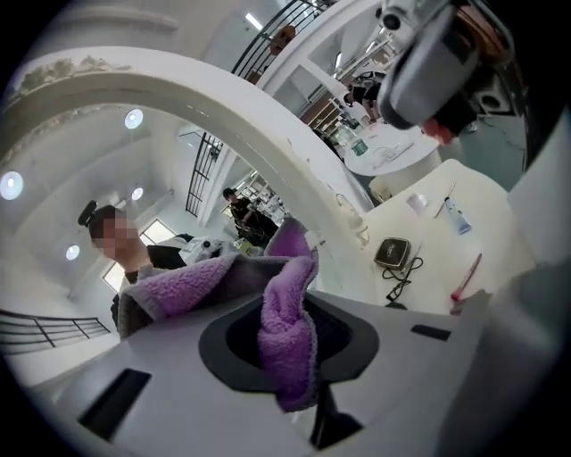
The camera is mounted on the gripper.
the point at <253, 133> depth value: 20.3 cm.
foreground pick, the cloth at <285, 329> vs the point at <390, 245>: The cloth at <285, 329>.
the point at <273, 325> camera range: 7.0 cm.
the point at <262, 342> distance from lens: 6.6 cm.
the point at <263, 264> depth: 10.9 cm.
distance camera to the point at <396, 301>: 18.8 cm.
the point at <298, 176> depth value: 21.8 cm.
